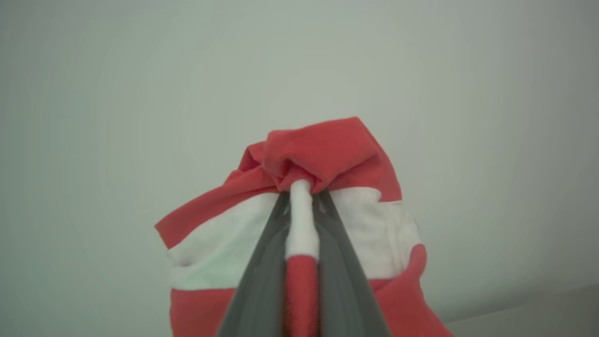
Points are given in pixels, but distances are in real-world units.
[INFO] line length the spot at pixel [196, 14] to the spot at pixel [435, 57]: 42cm
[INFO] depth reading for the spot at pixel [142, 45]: 33cm
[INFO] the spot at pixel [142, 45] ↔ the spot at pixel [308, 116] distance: 28cm
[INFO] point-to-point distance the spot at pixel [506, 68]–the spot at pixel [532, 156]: 20cm
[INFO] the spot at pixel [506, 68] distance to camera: 42cm
